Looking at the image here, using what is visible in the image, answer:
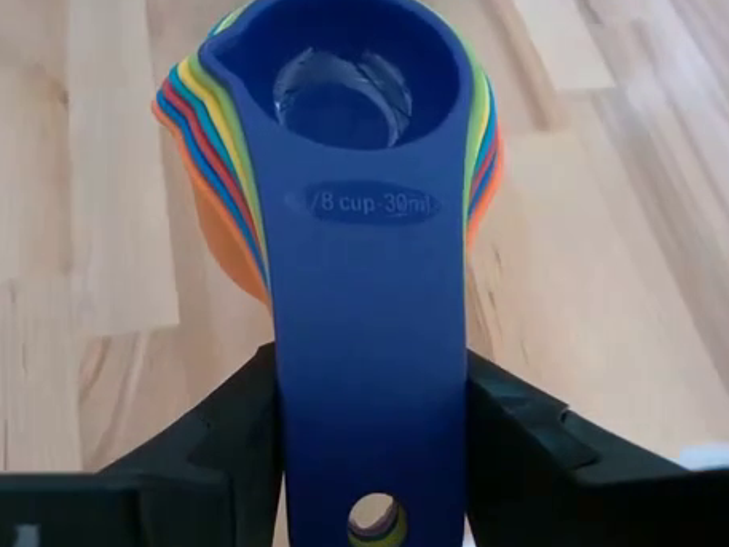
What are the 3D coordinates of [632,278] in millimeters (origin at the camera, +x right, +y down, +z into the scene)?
(139, 3, 282)

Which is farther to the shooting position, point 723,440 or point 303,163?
point 723,440

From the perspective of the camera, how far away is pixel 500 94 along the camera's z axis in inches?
12.41

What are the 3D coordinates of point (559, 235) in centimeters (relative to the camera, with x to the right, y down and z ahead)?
(10.2, -2.0, 28.4)

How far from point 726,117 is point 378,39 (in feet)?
1.05

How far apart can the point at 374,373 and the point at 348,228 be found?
2.5 cm

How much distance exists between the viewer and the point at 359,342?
87 mm

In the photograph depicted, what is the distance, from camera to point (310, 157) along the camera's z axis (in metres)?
0.09

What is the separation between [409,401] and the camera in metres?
0.09

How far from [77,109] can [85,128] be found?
0.01m

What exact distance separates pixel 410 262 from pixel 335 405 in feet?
0.09

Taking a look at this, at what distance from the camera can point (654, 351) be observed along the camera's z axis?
0.27 m

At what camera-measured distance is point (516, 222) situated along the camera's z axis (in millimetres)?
283

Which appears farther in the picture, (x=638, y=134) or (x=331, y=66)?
(x=638, y=134)

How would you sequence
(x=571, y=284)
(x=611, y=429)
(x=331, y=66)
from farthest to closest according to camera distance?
(x=571, y=284) > (x=611, y=429) > (x=331, y=66)

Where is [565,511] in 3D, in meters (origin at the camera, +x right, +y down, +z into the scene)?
(0.024, 0.028, 0.063)

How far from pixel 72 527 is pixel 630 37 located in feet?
1.34

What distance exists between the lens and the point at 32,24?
28.1 centimetres

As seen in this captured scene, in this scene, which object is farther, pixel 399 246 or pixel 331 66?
pixel 331 66

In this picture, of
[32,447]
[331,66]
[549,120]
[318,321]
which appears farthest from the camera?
[549,120]

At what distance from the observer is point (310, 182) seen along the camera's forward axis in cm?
8.9

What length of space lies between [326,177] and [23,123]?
0.815 ft

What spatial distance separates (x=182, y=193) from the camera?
0.26 meters
